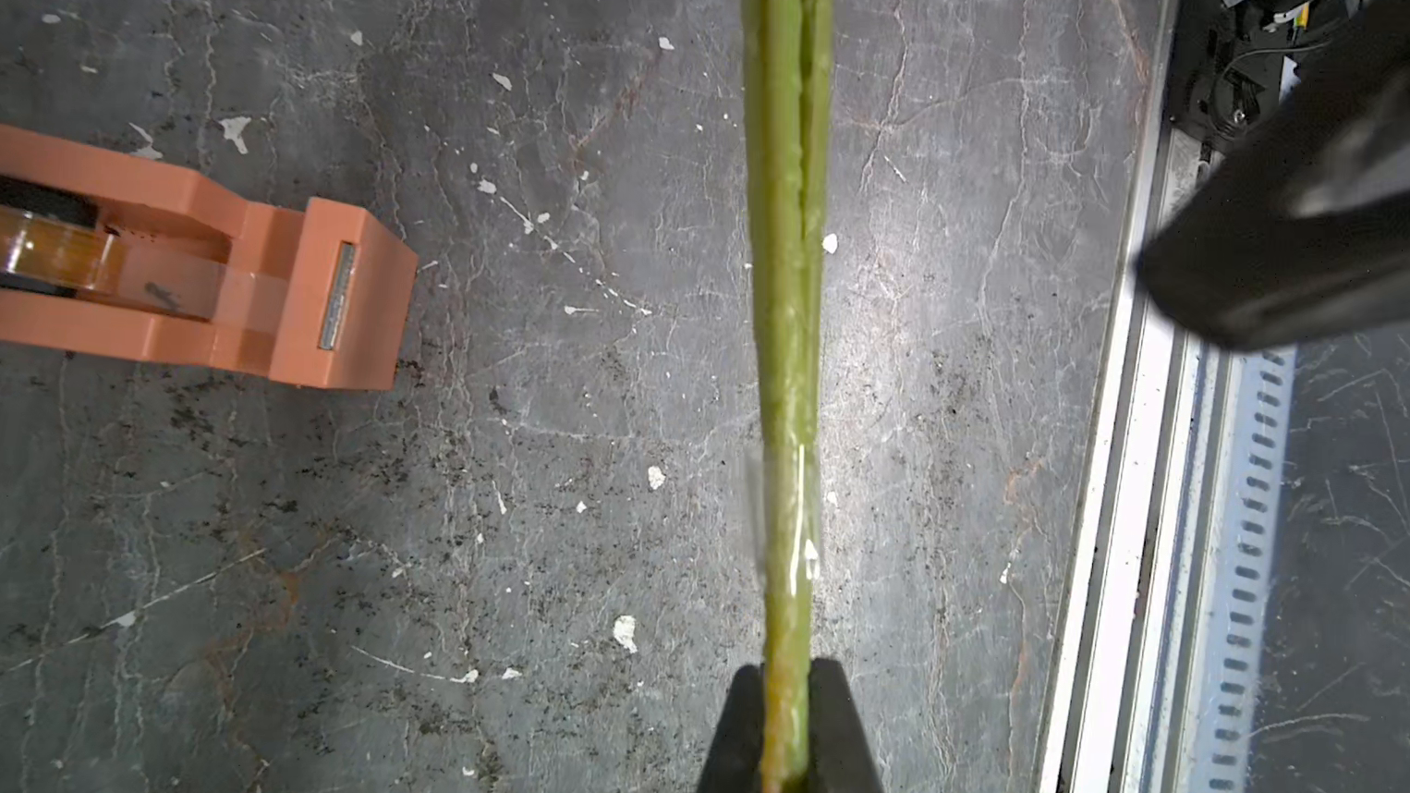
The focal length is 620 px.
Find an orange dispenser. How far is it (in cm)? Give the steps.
Location: (66, 247)
Endpoints: (124, 358), (165, 163)
Span in pixels = √((165 − 124)² + (358 − 163)²) = 199 px
Actual span ≈ 4.3 cm
Depth = focal length × actual span / span in pixels = 620 × 4.3 / 199 = 13.4 cm
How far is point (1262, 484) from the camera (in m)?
0.333
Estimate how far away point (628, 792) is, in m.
0.220
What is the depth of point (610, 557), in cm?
22.3
